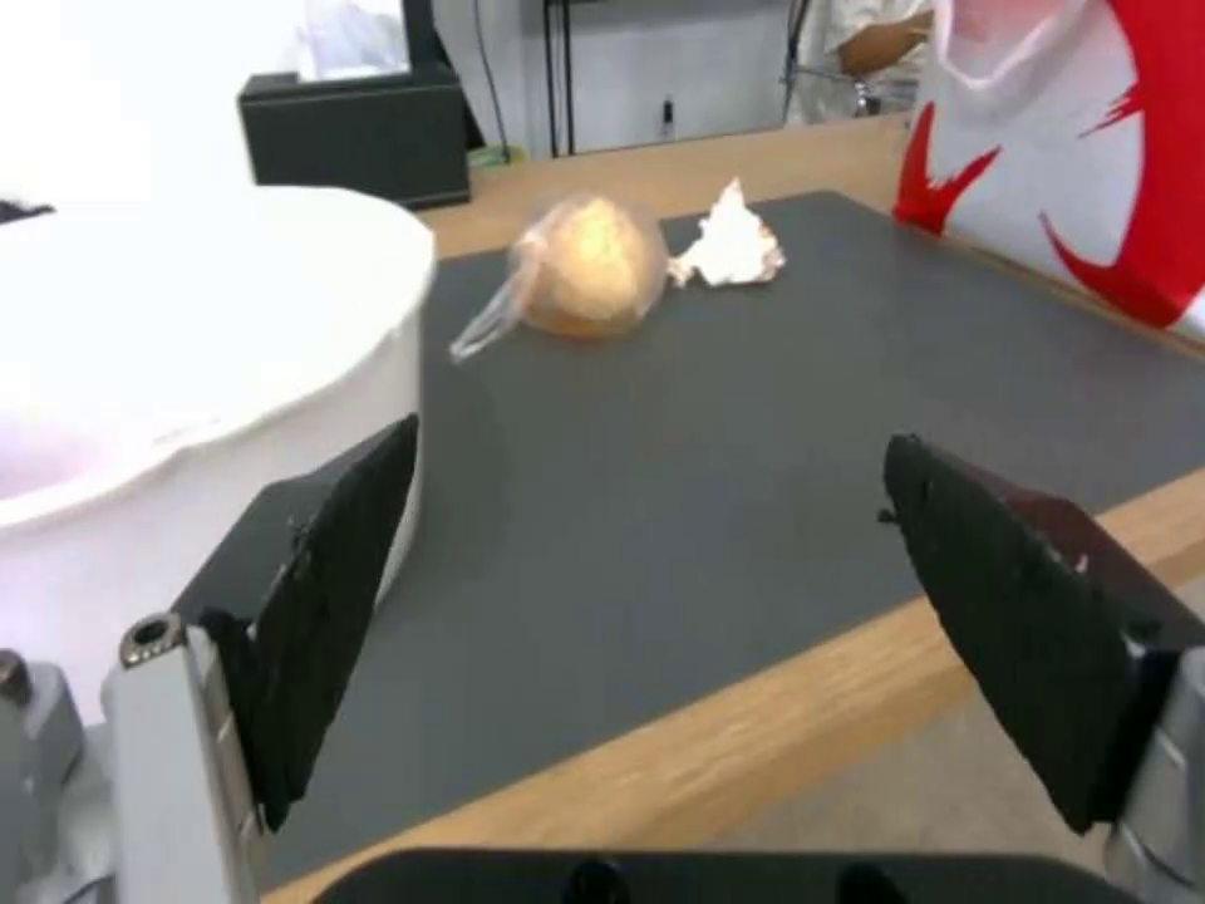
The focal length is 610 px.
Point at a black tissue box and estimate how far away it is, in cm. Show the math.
Location: (383, 136)
Edges: (247, 146), (464, 133)
Span in pixels = √((464 - 247)² + (146 - 133)²) = 217 px
True span ≈ 19.9 cm
Depth = focal length · true span / span in pixels = 610 · 19.9 / 217 = 55.9 cm
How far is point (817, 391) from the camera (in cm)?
35.5
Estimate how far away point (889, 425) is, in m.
0.329
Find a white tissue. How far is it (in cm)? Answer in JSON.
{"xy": [734, 252], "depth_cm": 46.1}
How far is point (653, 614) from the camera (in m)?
0.242
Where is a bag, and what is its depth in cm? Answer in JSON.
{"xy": [1056, 146], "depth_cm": 41.0}
